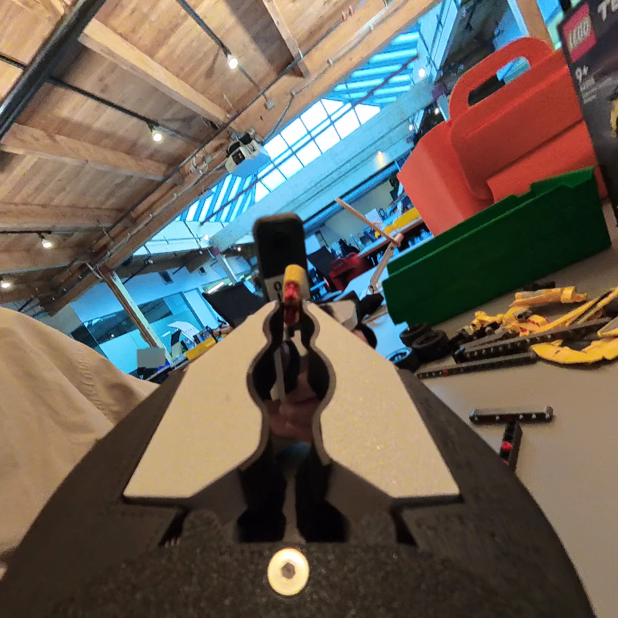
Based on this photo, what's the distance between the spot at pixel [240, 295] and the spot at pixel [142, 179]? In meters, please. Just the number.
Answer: 4.46
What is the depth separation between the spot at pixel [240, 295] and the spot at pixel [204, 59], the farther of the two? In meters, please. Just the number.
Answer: 2.38
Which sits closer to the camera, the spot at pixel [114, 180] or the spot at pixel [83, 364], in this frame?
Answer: spot at pixel [83, 364]
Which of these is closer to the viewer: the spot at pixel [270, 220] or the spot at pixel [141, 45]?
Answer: spot at pixel [270, 220]
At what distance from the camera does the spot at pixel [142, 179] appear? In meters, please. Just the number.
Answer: 5.04
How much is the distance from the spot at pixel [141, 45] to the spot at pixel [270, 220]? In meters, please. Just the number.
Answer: 4.17
